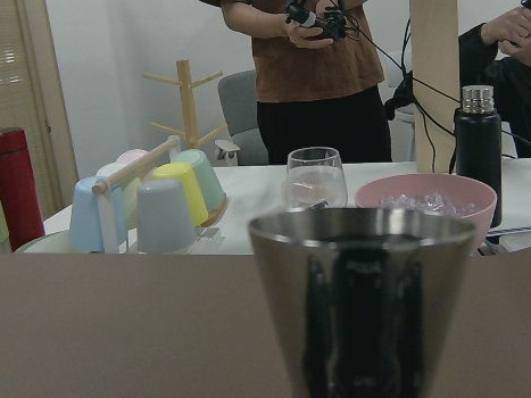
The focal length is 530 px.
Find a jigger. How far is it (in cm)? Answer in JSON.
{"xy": [362, 281], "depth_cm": 18.7}
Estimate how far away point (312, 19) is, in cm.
125.0
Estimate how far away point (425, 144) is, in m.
1.13
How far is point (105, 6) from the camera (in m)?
2.51
